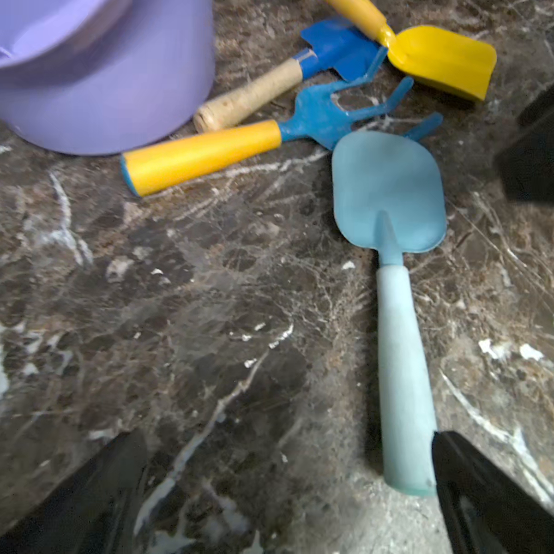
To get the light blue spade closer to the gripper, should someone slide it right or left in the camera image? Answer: Left.
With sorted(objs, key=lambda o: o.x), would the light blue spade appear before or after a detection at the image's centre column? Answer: After.
